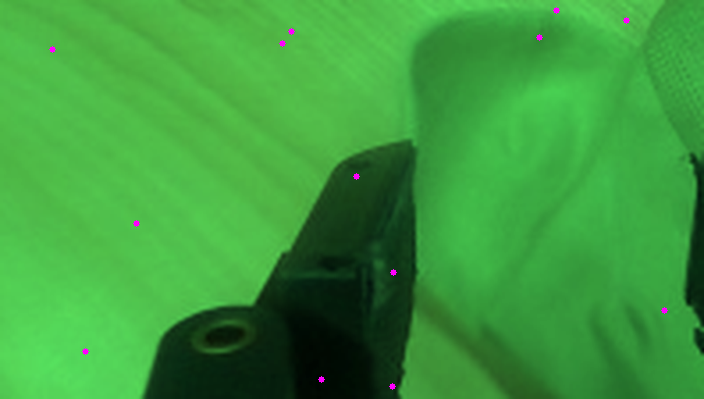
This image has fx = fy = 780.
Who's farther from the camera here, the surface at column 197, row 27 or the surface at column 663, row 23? The surface at column 197, row 27.
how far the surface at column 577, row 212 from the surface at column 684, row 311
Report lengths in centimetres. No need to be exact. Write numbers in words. Three centimetres.
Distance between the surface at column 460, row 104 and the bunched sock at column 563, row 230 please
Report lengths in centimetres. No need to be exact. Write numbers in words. Four centimetres.
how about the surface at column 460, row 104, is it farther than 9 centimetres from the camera Yes.
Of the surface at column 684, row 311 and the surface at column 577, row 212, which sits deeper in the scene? The surface at column 577, row 212.
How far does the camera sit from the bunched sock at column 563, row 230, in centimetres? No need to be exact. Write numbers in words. Sixteen centimetres.
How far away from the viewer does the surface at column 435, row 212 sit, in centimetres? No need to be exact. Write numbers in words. Seventeen centimetres.
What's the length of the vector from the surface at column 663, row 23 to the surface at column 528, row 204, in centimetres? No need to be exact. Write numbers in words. Five centimetres.
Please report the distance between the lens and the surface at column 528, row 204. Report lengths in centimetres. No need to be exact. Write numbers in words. Seventeen centimetres.
